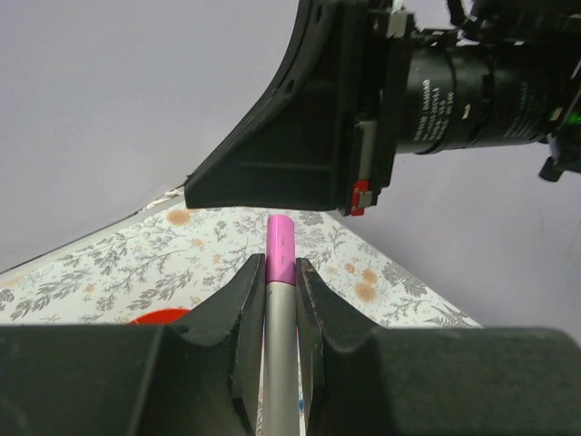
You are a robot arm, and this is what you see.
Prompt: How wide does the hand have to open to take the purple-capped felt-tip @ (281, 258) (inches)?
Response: 0.5 inches

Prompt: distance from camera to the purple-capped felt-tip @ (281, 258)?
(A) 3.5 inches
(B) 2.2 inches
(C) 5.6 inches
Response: C

